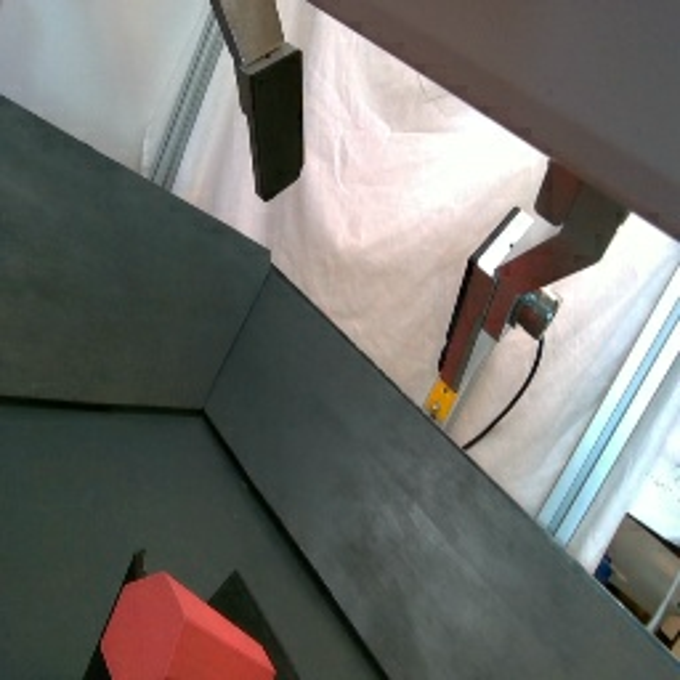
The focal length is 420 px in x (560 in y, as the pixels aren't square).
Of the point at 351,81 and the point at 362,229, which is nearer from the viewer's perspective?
the point at 362,229

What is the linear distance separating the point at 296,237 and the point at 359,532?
1.462 ft

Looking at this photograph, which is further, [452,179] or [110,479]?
[452,179]

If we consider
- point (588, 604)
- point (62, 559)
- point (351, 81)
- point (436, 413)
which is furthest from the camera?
point (351, 81)

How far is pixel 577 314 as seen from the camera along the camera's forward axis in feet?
1.76

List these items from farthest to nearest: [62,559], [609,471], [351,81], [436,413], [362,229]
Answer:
1. [351,81]
2. [362,229]
3. [436,413]
4. [609,471]
5. [62,559]

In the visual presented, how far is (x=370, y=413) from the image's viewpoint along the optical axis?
521 millimetres

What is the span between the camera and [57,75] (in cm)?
82.7

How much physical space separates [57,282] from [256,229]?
463mm

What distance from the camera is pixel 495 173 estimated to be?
0.60 meters

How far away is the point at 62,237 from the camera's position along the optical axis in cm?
40.2

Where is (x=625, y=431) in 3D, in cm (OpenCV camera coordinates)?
(32.8, 7.4, 46.0)

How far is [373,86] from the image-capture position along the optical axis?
2.432 feet

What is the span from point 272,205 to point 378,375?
389 mm

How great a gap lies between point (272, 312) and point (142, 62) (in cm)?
63.5

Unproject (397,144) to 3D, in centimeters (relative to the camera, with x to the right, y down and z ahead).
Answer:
(10.9, -24.9, 69.5)

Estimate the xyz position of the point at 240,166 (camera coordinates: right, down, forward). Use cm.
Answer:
(-19.3, -28.0, 87.4)

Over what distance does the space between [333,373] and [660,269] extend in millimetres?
408

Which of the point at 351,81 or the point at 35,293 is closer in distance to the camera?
the point at 35,293

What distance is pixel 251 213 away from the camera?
838mm

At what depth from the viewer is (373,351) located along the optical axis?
0.66 meters

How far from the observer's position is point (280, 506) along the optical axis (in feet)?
1.50

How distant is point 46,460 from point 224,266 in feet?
1.00
